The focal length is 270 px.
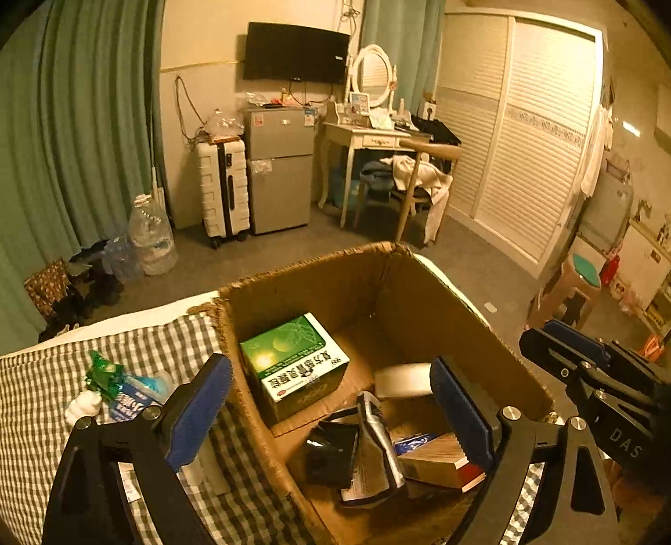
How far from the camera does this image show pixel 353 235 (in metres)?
1.823

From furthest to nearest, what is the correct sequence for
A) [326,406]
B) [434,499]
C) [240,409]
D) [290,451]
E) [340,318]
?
[340,318] → [326,406] → [290,451] → [434,499] → [240,409]

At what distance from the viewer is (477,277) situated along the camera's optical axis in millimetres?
1598

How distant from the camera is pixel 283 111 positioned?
1330 millimetres

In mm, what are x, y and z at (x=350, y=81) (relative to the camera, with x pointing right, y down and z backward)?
(116, -1389, -1608)

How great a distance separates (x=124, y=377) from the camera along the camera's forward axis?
0.263 m

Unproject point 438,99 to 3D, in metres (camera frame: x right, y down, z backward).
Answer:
(0.953, -1.594, -1.991)

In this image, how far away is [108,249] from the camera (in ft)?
3.740

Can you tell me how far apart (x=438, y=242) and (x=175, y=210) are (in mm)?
1913

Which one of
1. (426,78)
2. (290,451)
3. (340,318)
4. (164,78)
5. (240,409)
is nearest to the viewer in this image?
(240,409)

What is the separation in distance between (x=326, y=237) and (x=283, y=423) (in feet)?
5.097

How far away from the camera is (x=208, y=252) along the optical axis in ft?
5.025

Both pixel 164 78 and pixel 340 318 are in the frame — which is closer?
pixel 340 318

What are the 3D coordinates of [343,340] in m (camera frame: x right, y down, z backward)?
(0.012, 0.096, -0.374)

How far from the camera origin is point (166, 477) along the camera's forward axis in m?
0.043

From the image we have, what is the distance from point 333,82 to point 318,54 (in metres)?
0.252

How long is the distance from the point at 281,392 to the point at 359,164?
1.676 meters

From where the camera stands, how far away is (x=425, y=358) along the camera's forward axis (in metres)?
0.326

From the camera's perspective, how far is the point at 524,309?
1.395 m

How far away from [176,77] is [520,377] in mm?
2005

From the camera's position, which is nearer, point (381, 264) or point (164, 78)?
point (381, 264)

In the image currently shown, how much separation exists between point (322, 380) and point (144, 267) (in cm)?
146.8

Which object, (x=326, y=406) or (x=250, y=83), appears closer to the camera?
(x=326, y=406)
